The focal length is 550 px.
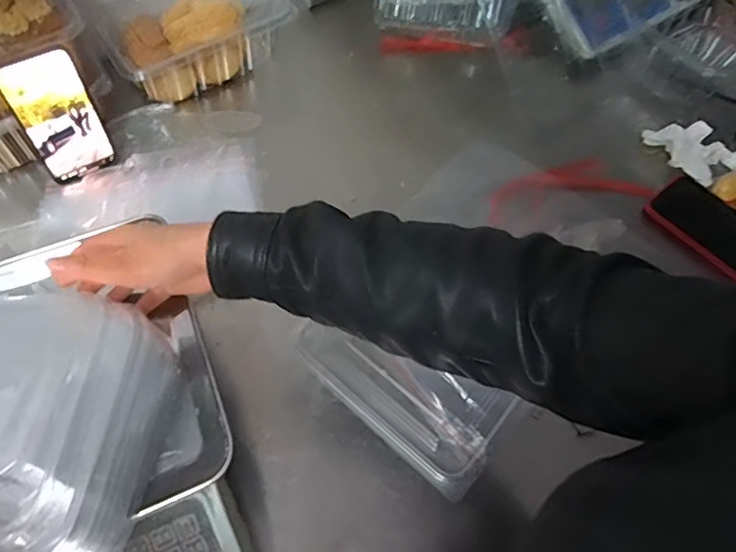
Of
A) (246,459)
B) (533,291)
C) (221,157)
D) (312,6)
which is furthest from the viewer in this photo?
(312,6)

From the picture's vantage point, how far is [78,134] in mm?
597

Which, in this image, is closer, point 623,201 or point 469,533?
point 469,533

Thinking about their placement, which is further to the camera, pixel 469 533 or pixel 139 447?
pixel 469 533

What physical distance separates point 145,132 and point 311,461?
438 millimetres

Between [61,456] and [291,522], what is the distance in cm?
23.0

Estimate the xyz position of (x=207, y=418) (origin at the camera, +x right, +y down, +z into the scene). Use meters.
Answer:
(-0.118, 0.103, 0.406)

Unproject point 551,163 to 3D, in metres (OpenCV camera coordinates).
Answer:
(0.241, -0.151, 0.740)

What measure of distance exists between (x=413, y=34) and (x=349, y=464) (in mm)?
578

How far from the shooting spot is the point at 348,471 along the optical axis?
1.720ft

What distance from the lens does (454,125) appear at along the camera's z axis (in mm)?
808

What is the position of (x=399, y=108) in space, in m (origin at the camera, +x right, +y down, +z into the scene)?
(0.051, -0.279, 0.900)

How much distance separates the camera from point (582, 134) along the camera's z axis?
2.310 ft

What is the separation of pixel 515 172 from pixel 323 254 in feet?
1.373

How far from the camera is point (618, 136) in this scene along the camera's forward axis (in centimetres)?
71.8

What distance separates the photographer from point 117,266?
351mm

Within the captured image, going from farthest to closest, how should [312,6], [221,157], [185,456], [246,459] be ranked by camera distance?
[312,6]
[221,157]
[246,459]
[185,456]

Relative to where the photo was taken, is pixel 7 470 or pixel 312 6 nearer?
pixel 7 470

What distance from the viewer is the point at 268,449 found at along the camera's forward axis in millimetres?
519

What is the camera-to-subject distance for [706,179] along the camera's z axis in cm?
67.4

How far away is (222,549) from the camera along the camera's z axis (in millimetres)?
425

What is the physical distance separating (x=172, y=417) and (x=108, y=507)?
72mm

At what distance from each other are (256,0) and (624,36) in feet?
1.599
